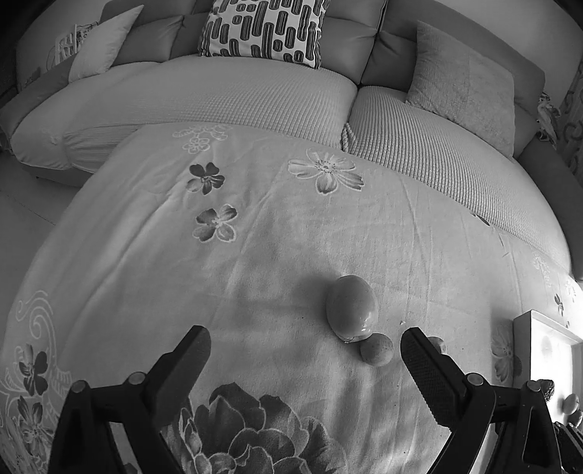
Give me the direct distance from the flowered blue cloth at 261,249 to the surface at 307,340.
Roughly 3.3 in
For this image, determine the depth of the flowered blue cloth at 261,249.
Roughly 7.9 in
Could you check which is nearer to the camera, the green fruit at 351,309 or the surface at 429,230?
The green fruit at 351,309
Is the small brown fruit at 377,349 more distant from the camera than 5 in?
Yes
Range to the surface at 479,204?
Roughly 13.2 in
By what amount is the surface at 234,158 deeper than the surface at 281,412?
Roughly 5.2 in
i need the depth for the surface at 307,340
Roughly 6.4 in
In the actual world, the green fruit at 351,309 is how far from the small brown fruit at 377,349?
Roughly 1.5 in
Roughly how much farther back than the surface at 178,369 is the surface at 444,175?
Roughly 10.8 in
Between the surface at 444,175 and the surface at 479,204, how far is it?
Roughly 3.6 in
